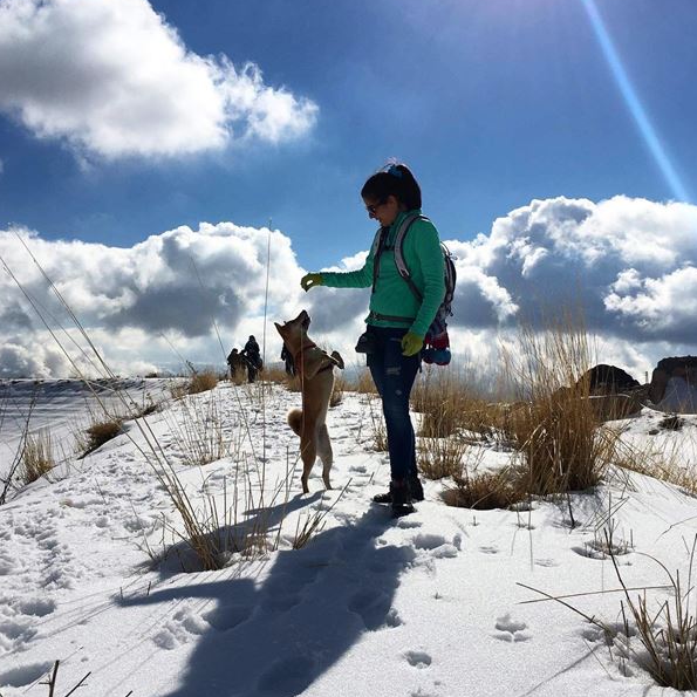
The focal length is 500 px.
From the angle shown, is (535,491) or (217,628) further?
(535,491)

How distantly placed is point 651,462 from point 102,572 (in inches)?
167

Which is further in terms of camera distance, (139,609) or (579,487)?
(579,487)

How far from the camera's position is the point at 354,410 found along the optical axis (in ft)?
23.6

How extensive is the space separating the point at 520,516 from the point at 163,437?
15.4ft

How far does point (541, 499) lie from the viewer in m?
2.94

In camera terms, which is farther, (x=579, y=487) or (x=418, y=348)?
(x=579, y=487)

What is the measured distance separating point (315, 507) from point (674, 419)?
24.6ft

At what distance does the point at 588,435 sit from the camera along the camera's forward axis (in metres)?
3.21

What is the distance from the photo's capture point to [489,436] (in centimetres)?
501

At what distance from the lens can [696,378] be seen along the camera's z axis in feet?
35.6

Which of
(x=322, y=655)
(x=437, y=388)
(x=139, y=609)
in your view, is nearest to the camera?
(x=322, y=655)

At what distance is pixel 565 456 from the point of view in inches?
126

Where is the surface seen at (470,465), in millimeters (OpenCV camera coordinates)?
(906, 871, 3751)

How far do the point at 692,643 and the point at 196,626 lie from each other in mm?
1465

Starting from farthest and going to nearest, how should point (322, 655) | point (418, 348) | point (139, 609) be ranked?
point (418, 348)
point (139, 609)
point (322, 655)

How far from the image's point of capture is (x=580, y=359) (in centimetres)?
348

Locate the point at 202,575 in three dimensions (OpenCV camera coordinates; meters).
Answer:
(-0.60, 0.94, 2.09)

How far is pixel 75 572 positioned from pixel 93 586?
0.70 ft

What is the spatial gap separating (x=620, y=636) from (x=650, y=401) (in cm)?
1139

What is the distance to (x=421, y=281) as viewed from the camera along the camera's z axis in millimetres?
2781

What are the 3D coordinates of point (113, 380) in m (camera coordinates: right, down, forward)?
(-1.18, 0.16, 2.53)

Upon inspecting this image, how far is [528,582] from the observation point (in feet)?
5.98
